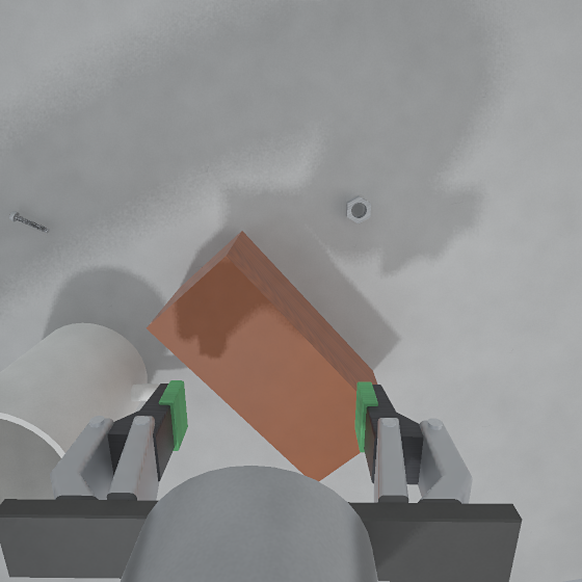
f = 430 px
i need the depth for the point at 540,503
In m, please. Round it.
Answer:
It's 0.31 m away.
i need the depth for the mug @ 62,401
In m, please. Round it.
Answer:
It's 0.20 m away.
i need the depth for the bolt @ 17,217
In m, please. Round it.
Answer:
It's 0.24 m away.
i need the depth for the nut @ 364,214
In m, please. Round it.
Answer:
It's 0.24 m away.
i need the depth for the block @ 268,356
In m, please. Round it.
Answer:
It's 0.21 m away.
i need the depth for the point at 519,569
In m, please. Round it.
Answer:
It's 0.33 m away.
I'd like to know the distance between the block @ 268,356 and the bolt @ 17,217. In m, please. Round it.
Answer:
Around 0.17 m, point to point.
